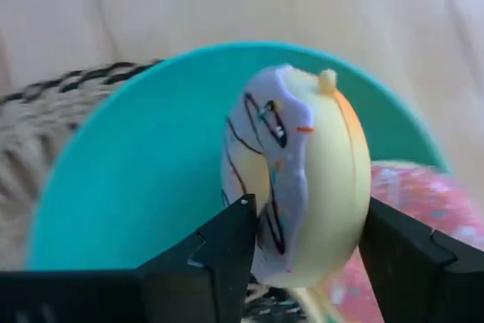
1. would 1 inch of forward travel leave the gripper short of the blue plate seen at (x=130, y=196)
yes
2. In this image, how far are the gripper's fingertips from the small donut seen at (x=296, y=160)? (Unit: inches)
Around 1.4 inches, I'd say.
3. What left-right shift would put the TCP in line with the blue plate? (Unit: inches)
About 3.6 inches to the left.
